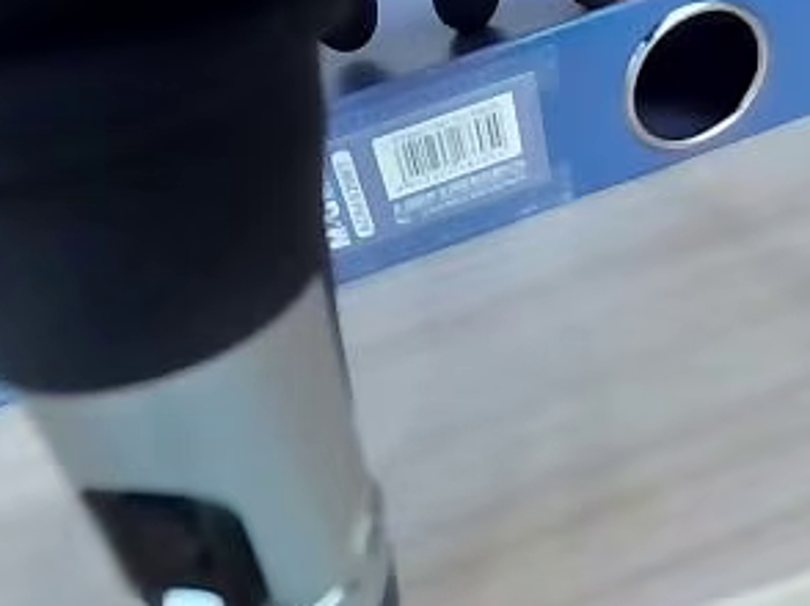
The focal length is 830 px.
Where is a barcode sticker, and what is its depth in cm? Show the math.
Pixel: (469, 139)
Opposite edges: (381, 170), (517, 123)
Apparent span = sqrt((517 - 381)^2 + (170 - 123)^2) = 144 px
Actual span: about 2.6 cm
Distance = focal length * actual span / apparent span = 830 * 2.6 / 144 = 15.0 cm
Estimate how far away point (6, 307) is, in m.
0.049
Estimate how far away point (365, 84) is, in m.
0.151
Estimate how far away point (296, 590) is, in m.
0.062
